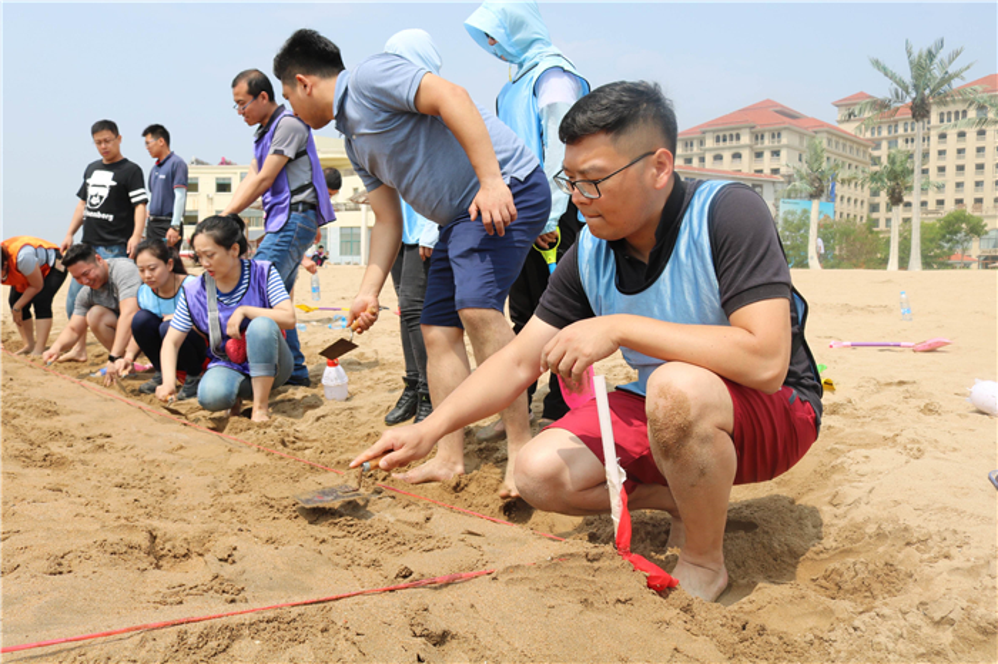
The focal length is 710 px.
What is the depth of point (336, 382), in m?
4.38
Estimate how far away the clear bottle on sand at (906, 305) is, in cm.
769.5
